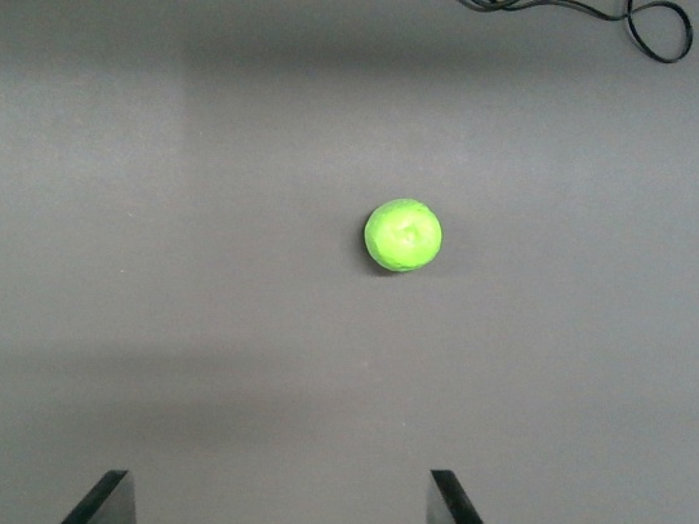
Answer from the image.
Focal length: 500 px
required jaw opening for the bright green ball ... 7.2 cm
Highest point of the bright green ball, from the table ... 7.3 cm
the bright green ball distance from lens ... 47.5 cm
